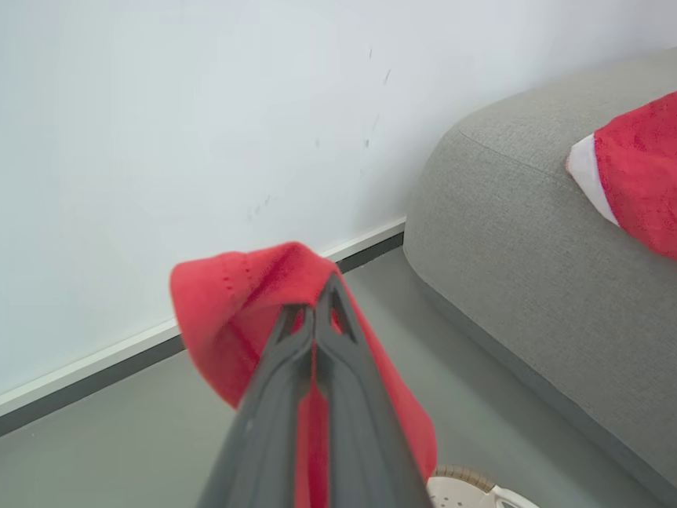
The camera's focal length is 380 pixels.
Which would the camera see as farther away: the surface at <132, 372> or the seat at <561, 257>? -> the surface at <132, 372>
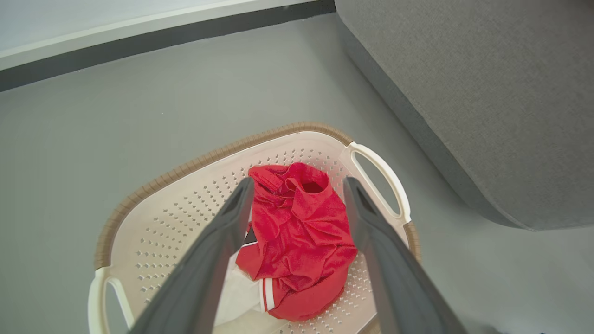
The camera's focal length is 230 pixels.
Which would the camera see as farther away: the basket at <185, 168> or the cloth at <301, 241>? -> the cloth
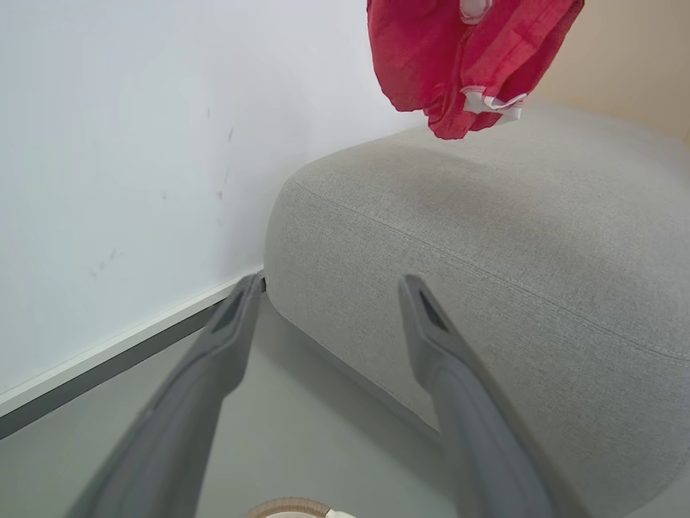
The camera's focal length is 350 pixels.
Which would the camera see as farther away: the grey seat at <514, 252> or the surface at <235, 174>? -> the surface at <235, 174>
